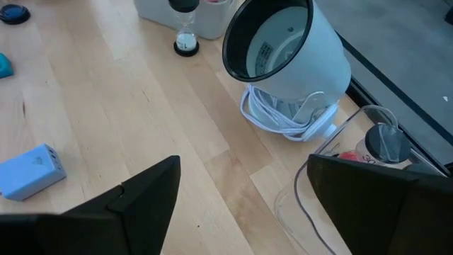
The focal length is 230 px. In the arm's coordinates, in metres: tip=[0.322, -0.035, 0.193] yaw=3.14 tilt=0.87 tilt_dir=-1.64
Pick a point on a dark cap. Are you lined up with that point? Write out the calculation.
Dark cap: pixel (387, 144)
Where the gripper would land if lowered vertically: (221, 222)
Gap right in the image ~ 0.175 m
Gap up in the image ~ 0.068 m
Image right, in the arm's axes = (cos(yaw), sin(yaw)) = (cos(3.14), sin(3.14)) = (-1.000, 0.002)
Image up, in the arm's axes = (-sin(yaw), cos(yaw)) = (-0.002, -1.000)
Move = gap right * image right + gap up * image up = 0.175 * (-1.000, 0.002) + 0.068 * (-0.002, -1.000) = (-0.175, -0.068) m
New position = tip + move = (0.322, -0.035) + (-0.175, -0.068) = (0.147, -0.103) m
Length of the move = sqrt((-0.175)**2 + (-0.068)**2) = 0.188 m
Lined up (within 0.02 m)? 0.188 >= 0.02, so no
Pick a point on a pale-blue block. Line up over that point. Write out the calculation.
Pale-blue block: pixel (30, 172)
Where the gripper would land if lowered vertically: (221, 222)
Gap right in the image ~ -0.229 m
Gap up in the image ~ 0.048 m
Image right, in the arm's axes = (cos(yaw), sin(yaw)) = (cos(3.14), sin(3.14)) = (-1.000, 0.002)
Image up, in the arm's axes = (-sin(yaw), cos(yaw)) = (-0.002, -1.000)
Move = gap right * image right + gap up * image up = -0.229 * (-1.000, 0.002) + 0.048 * (-0.002, -1.000) = (0.229, -0.048) m
New position = tip + move = (0.322, -0.035) + (0.229, -0.048) = (0.551, -0.083) m
Length of the move = sqrt(0.229**2 + (-0.048)**2) = 0.234 m
Lined up already (within 0.02 m)? 0.234 >= 0.02, so no
